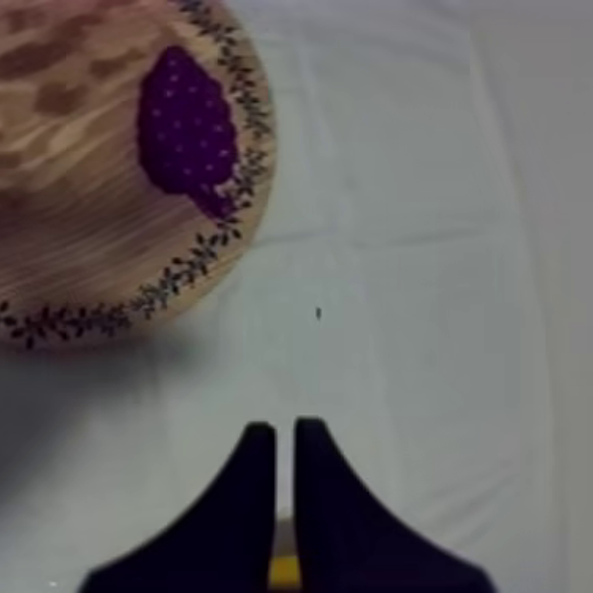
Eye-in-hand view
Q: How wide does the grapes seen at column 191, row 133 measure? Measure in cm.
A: 6.4 cm
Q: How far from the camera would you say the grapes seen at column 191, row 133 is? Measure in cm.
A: 36.9 cm
